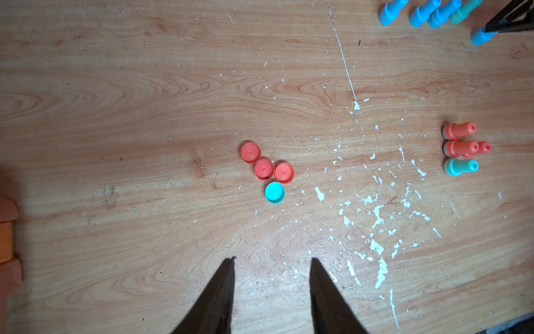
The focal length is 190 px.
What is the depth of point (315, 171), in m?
0.265
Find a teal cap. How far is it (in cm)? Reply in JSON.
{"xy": [275, 191], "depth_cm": 24.6}
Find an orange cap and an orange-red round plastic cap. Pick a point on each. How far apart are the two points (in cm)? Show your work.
Orange cap: at (284, 173), depth ≈ 25.2 cm
Orange-red round plastic cap: at (251, 152), depth ≈ 24.8 cm
Gap across the image ≈ 5.2 cm
Depth gap = 25.2 − 24.8 = 0.4 cm
Distance = √(gap across the image² + depth gap²) = √(5.2² + 0.4²) = 5.2 cm
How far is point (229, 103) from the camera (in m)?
0.253
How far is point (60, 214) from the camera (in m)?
0.205
